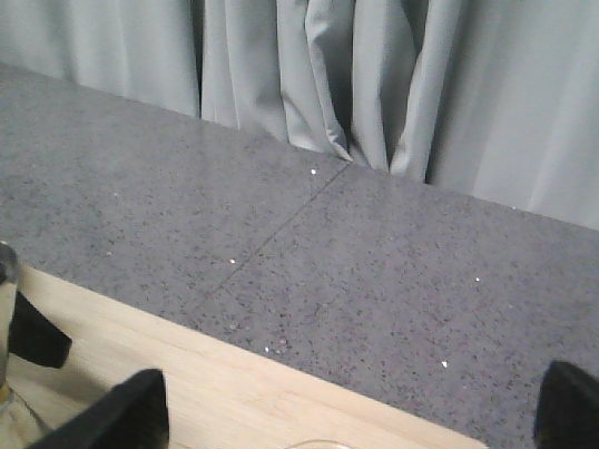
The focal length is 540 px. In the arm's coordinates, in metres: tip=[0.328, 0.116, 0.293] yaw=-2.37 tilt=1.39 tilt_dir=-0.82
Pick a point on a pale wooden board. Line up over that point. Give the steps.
Pale wooden board: at (241, 406)
Going straight down, the gripper lands: below the image
Error right in the image ≈ -0.054 m
Error up in the image ≈ 0.129 m
Image right, in the arm's axes = (cos(yaw), sin(yaw)) = (cos(-2.37), sin(-2.37)) = (-0.717, -0.697)
Image up, in the arm's axes = (-sin(yaw), cos(yaw)) = (0.697, -0.717)
Move = error right × image right + error up × image up = -0.054 × (-0.717, -0.697) + 0.129 × (0.697, -0.717) = (0.129, -0.055) m
Goal = tip + move = (0.328, 0.116) + (0.129, -0.055) = (0.457, 0.061) m
Distance to move = √(0.129² + (-0.055)²) = 0.140 m
Lined up already (within 0.02 m)? 0.140 ≥ 0.02, so no
